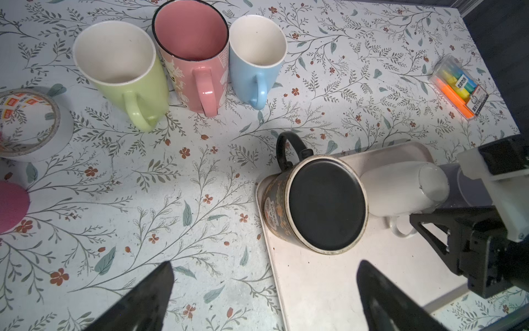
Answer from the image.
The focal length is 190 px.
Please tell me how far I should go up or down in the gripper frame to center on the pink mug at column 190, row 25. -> 13.4 cm up
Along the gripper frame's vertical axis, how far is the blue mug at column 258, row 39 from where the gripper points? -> 12.3 cm up
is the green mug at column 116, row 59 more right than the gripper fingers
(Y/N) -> N
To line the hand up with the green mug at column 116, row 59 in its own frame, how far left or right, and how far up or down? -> 19.6 cm to the left / 9.6 cm up
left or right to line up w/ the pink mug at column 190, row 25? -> left
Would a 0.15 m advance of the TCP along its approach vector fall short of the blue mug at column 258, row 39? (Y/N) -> Y
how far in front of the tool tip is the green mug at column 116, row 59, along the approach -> 22.4 cm
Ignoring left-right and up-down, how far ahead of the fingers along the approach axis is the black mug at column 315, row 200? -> 10.3 cm
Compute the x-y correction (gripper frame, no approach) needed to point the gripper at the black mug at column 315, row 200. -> 5.7 cm to the right / 3.5 cm down
